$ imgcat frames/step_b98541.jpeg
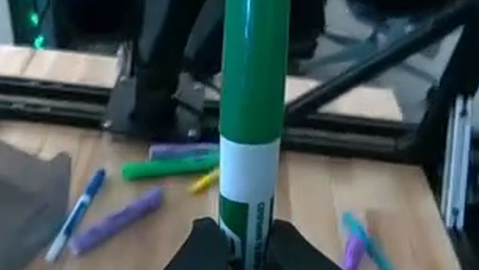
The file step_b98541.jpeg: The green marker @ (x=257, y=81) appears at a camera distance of 9.0 cm.
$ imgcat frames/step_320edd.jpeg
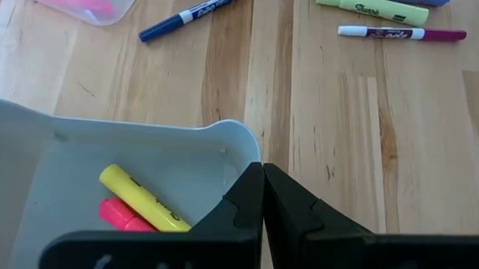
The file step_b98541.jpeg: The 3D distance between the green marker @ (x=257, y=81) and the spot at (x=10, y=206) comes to 51.8 cm.
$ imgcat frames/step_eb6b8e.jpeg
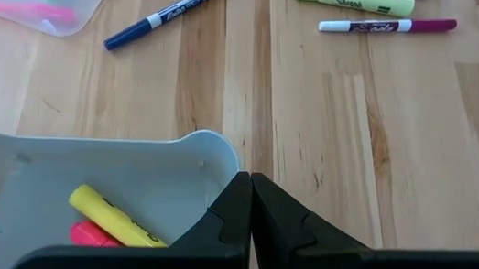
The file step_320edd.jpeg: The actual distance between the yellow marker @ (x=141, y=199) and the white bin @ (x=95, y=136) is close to 6.7 cm.
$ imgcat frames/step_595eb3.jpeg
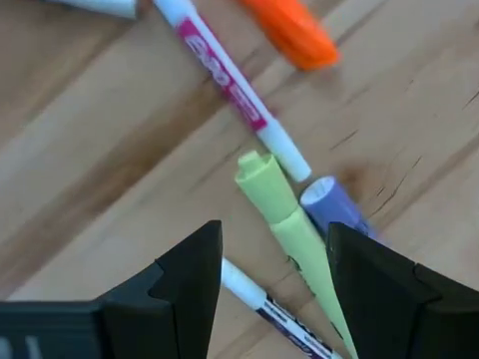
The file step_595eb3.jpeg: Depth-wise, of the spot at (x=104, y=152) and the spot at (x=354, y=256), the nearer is the spot at (x=354, y=256).
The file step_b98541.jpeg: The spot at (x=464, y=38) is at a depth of 58.2 cm.
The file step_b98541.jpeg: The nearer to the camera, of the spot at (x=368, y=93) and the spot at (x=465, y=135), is the spot at (x=465, y=135).
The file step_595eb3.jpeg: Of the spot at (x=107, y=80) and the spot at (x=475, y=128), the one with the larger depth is the spot at (x=475, y=128).
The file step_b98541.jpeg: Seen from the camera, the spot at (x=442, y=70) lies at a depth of 63.4 cm.
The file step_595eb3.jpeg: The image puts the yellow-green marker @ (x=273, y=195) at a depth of 13.0 cm.
